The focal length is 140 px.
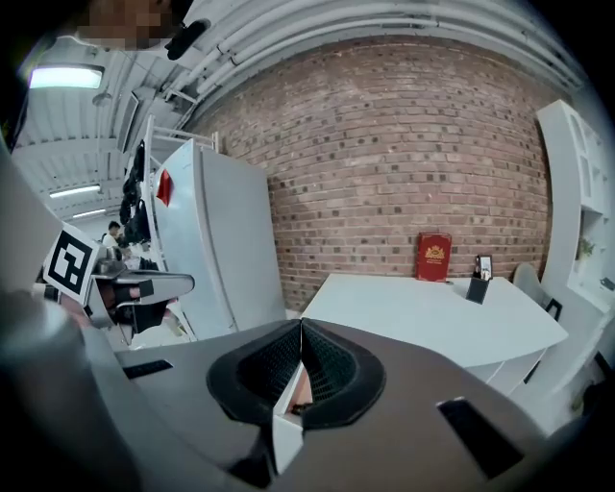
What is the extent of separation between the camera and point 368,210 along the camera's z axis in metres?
0.778

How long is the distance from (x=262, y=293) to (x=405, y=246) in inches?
35.93

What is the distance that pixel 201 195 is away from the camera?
0.477m

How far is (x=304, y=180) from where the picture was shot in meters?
0.874

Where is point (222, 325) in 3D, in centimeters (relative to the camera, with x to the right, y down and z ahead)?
(-40.5, 36.6, 61.3)

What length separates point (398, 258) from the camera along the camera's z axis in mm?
775

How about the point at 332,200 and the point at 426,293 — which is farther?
the point at 332,200

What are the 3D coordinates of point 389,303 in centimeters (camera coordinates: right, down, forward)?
(38.7, 23.5, 57.8)

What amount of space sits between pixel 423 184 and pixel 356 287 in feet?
2.254

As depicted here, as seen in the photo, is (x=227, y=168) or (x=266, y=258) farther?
(x=266, y=258)

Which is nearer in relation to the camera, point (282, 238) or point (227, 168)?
point (227, 168)

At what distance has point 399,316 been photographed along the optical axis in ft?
1.593

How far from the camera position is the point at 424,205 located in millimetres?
641

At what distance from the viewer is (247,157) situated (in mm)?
980

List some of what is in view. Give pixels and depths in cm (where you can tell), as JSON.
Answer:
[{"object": "dark stand", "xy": [479, 276]}, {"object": "red book", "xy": [434, 257], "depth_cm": 62.9}, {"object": "brick wall", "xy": [404, 162], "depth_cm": 62.4}]

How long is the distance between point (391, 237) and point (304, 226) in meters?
0.555

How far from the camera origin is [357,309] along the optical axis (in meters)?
0.576

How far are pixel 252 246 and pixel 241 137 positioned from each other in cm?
94.5
